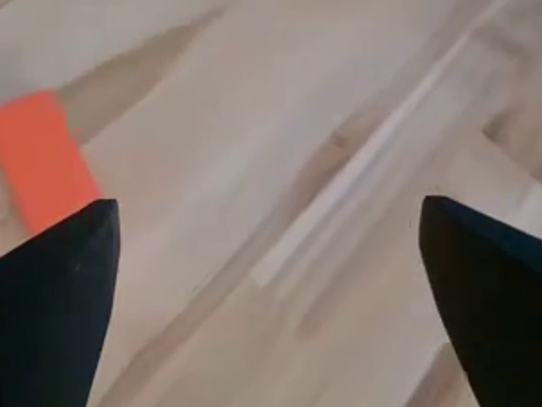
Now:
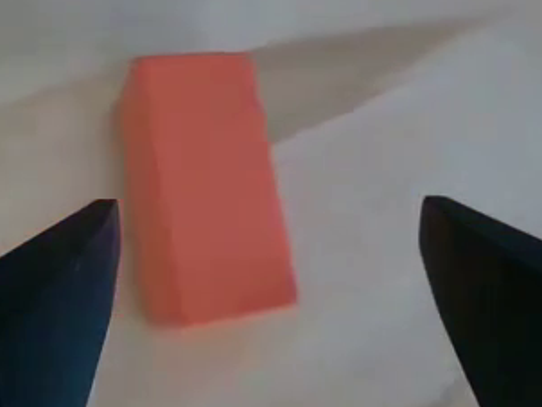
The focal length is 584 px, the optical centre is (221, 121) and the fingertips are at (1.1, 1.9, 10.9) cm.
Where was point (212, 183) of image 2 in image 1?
[46, 174]
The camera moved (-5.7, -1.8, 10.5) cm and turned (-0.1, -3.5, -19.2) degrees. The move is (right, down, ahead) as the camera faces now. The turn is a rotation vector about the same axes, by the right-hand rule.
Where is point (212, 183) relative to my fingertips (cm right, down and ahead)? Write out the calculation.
Match in image 1: (46, 174)
Lens distortion: small
Corrected for the turn = (46, 174) rotated by (0.1, 3.5, 19.2) degrees = (76, 118)
Disparity in x = 76 - 212 = -136 px
Pixels from centre = 76 - 221 = -145 px
Depth = (focal length * move right - pixels from centre * move ahead) / disparity = (584 * (-5.7) - (-145) * 10.5) / (-136) = (-3328.8 - (-1522.5)) / (-136) = -1806.3 / (-136) = 13.3 cm
Right of the camera = (x - centre x) * depth / focal length = (212 - 221) * 13.3 / 584 = -0.2 cm
Down from the camera = (y - centre y) * depth / focal length = (183 - 121) * 13.3 / 584 = 1.4 cm
From the fingertips = (right, down, depth) - fingertips = (-0.2, 1.4, 13.3) - (1.1, 1.9, 10.9) = (-1.3, -0.5, 2.4) cm
Would the fingertips close on that exact spot? no
